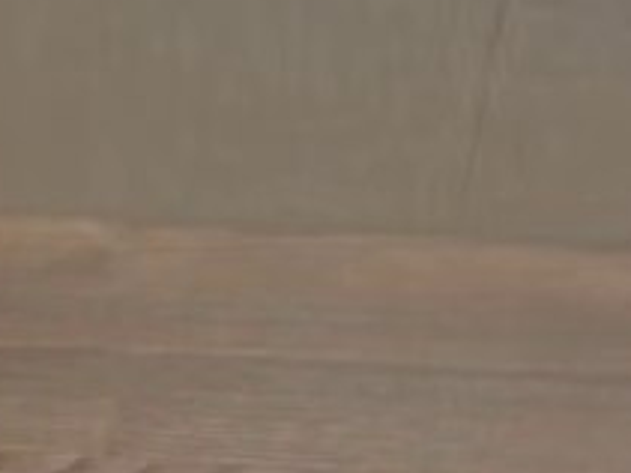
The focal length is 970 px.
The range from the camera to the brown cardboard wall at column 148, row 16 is 57.6 cm.
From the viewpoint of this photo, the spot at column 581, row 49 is 61.5 cm away.
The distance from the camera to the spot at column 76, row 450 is 38.9 cm.
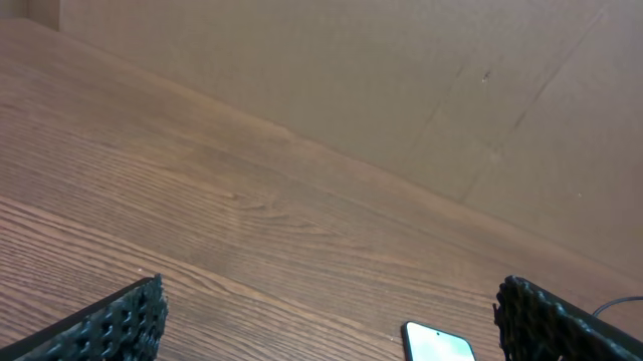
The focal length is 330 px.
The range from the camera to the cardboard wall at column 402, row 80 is 56.5 cm.
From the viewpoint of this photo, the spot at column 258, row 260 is 32.2 cm away.
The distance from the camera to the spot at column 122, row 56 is 58.2 cm.
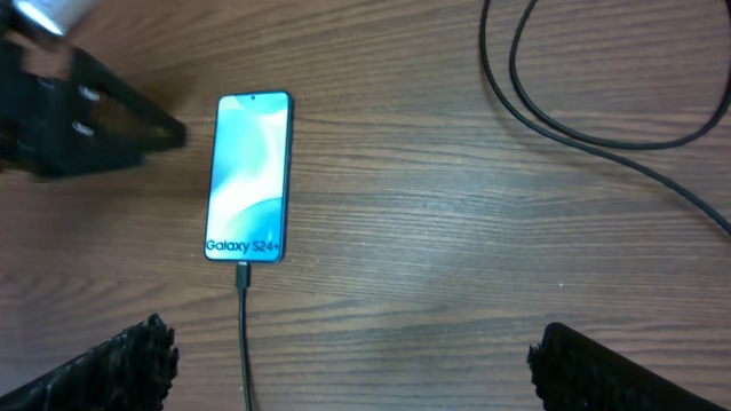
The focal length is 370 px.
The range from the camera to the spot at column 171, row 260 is 34.5 cm.
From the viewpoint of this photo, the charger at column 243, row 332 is 32.1 cm away.
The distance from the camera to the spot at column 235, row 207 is 33.3 cm.
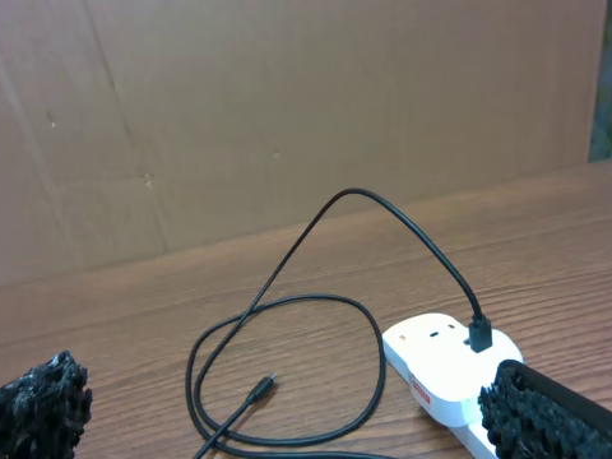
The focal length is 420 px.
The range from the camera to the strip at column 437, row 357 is 27.4 cm.
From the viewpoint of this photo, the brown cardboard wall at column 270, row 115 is 58.1 cm away.
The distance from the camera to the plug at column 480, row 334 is 26.0 cm.
